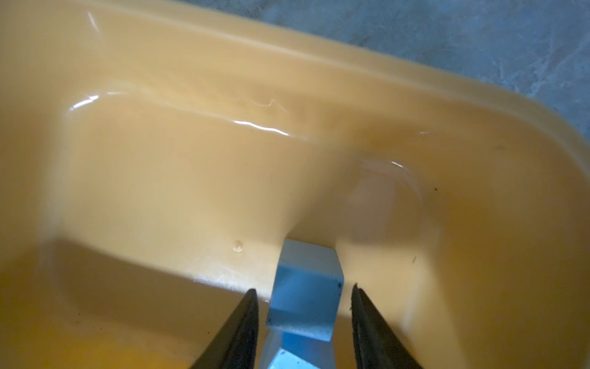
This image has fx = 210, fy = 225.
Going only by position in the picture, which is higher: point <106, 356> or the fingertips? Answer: The fingertips.
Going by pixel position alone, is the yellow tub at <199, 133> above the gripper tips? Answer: Yes.
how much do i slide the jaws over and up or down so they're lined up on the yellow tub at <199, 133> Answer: Left by 5.8 cm, then up by 5.8 cm.
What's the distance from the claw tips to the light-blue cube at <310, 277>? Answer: Around 1.6 cm.
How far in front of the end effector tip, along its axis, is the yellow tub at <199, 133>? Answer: Around 5.3 cm.
